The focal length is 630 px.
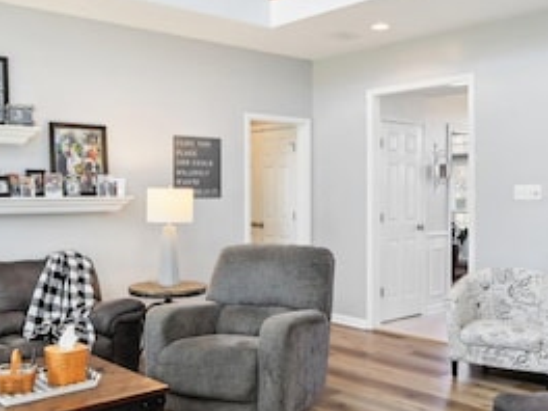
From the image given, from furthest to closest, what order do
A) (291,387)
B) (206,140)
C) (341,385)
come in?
(206,140) → (341,385) → (291,387)

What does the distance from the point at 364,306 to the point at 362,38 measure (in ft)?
8.19

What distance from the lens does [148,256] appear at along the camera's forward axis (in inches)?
207

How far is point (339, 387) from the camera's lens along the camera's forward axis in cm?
429

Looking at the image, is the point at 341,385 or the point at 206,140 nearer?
the point at 341,385

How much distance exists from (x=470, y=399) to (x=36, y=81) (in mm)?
3745

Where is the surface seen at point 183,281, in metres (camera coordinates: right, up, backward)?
(-0.76, -0.63, -5.23)

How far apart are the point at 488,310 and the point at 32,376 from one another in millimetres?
3456

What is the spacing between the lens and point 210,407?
3.56m

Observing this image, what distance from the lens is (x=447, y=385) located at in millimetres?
4329

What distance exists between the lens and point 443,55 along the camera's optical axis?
5413 mm

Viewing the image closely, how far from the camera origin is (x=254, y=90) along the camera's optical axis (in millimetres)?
5993

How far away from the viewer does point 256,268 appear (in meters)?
4.22

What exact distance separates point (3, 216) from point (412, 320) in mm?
3964

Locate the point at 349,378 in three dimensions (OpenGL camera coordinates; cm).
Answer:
(53, -122, -447)

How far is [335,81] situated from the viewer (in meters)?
6.29

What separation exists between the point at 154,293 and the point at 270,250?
958 millimetres

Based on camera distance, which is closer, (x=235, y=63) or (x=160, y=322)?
(x=160, y=322)

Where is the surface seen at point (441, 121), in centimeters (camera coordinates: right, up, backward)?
(182, 92, -686)

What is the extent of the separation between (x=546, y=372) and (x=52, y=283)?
323 centimetres

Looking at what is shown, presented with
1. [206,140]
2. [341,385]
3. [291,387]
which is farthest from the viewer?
[206,140]

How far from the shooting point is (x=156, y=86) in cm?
529

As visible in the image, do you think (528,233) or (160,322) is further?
(528,233)
